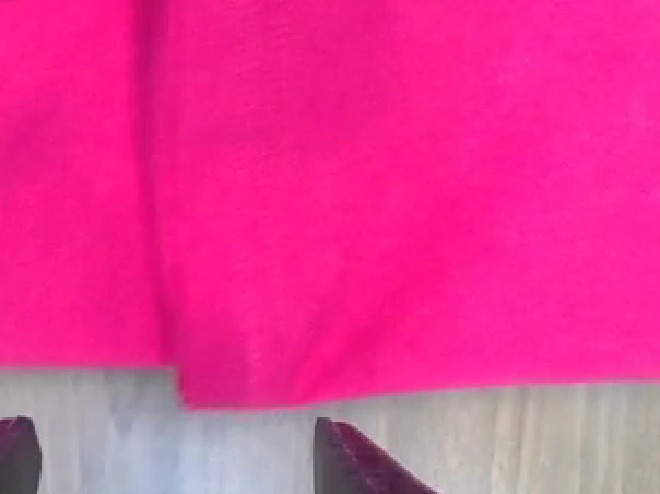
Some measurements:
Q1. Guess how far the spot at (79, 342) is from the lens. No need to be exact.
A1. 19 centimetres

Q2. What's the distance from my viewpoint to the spot at (215, 140)? No need to be exact.
A2. 19 centimetres

Q3. Range to the spot at (584, 121)? No need to be exact.
A3. 21 centimetres

Q4. How much is the distance from the spot at (460, 165) to the spot at (79, 342)? No need to be exact.
A4. 10 centimetres

Q5. Work out how far the spot at (488, 396) is from the camera's viewpoint. No need to be exact.
A5. 22 centimetres

Q6. How far would I have to move to get from the spot at (584, 121) to the spot at (440, 208) in a straight line? No need to be exact.
A6. 4 centimetres

Q7. Report the depth value at the spot at (460, 165). No need to be exact.
A7. 20 centimetres

Q8. Estimate the distance between the camera and the spot at (440, 208). No need to be exact.
A8. 20 centimetres

